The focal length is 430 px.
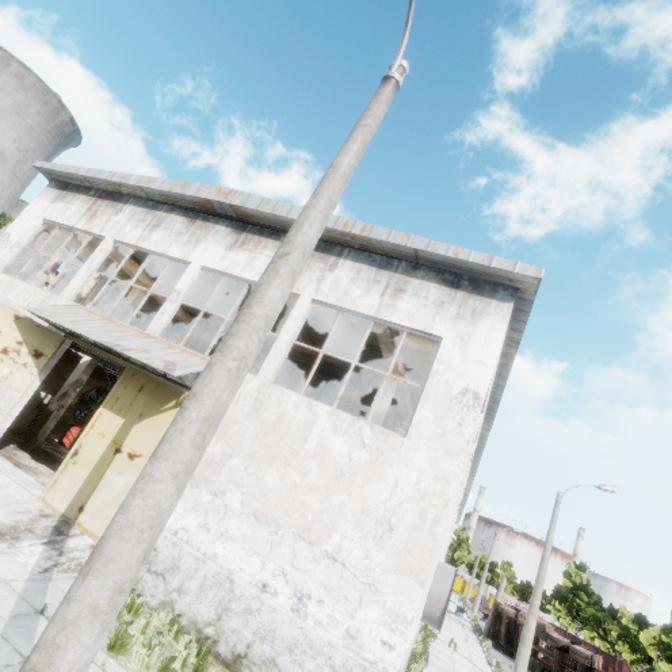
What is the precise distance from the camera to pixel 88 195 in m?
16.5

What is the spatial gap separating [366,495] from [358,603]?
1937mm

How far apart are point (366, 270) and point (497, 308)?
3.58m

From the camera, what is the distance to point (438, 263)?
37.7 feet

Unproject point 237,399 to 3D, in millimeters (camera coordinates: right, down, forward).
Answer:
(-2518, 1589, 11178)

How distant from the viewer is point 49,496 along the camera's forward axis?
11.1 meters

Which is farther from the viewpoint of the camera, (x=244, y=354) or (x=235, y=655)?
(x=235, y=655)

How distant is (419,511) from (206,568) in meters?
4.70

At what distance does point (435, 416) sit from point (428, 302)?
296cm

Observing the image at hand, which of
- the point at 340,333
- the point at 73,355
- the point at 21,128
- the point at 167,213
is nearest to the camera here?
the point at 167,213

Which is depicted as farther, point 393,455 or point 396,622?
point 393,455

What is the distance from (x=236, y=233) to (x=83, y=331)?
5.34 m

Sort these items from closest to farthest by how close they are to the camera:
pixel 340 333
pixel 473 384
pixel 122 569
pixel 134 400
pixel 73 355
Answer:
pixel 122 569 < pixel 473 384 < pixel 134 400 < pixel 340 333 < pixel 73 355

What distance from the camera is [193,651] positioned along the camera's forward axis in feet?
26.2

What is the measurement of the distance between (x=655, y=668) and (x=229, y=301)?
43618 millimetres

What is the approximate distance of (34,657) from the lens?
3.30 m

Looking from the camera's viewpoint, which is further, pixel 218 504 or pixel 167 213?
pixel 167 213

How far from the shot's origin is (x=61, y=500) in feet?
35.9

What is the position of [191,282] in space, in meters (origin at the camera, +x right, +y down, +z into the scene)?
(-4.55, -1.71, 13.47)

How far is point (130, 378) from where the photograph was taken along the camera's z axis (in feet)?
39.8

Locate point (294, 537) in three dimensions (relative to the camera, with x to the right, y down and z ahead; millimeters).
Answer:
(-878, 4230, 9465)

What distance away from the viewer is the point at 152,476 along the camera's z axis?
376cm

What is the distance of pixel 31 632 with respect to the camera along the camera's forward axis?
261 inches
